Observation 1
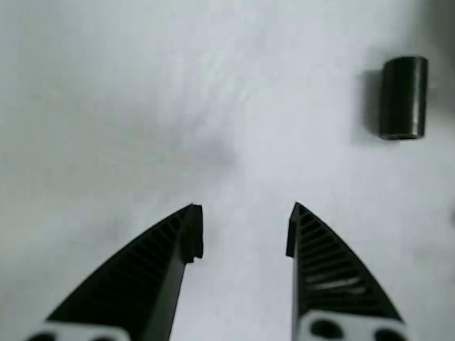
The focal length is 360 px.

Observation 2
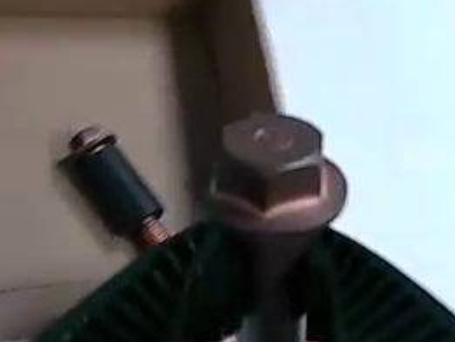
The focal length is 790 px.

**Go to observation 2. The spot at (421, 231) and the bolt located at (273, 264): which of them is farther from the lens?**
spot at (421, 231)

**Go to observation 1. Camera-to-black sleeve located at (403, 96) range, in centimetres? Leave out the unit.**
16.0

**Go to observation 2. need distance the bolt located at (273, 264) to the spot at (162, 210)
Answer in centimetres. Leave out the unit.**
22.1

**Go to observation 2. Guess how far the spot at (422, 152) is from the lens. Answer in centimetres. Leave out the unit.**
40.2

